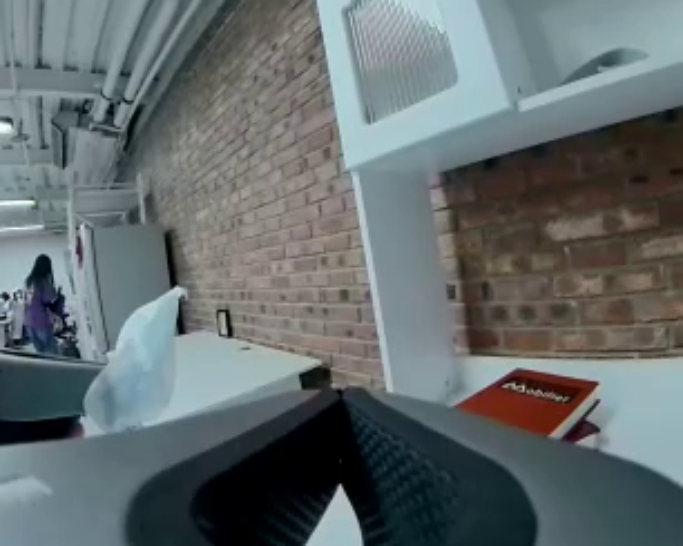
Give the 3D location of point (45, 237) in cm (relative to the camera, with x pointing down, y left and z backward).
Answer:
(-36.6, 408.9, -377.0)

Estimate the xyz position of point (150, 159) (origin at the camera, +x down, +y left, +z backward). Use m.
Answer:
(-0.932, 1.636, -2.530)

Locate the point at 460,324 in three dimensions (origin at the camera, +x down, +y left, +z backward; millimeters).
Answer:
(132, -296, -816)

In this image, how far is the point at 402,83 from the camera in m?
0.47

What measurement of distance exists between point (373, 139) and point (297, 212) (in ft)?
2.37

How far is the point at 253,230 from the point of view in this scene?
1.45 metres

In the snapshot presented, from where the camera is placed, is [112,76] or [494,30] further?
[112,76]

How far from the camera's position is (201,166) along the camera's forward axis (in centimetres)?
176.7

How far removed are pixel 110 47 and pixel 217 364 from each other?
8.308ft

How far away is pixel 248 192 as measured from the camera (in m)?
1.43

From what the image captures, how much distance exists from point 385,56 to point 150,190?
9.043 feet

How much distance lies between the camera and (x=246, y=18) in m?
1.27

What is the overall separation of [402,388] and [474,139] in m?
0.46

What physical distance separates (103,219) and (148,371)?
11.080 ft

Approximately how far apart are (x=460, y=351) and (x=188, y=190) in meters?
1.83

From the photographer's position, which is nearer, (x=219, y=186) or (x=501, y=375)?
(x=501, y=375)

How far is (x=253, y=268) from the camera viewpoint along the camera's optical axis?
1.50m

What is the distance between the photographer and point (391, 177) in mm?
640

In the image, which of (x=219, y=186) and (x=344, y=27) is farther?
(x=219, y=186)

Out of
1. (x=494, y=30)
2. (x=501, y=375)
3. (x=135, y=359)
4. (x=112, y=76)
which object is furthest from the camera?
(x=112, y=76)

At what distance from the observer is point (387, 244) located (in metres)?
0.62

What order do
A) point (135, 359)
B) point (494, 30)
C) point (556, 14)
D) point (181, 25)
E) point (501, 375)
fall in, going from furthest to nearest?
point (181, 25) → point (501, 375) → point (556, 14) → point (494, 30) → point (135, 359)

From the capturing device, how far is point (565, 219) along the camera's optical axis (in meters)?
0.60
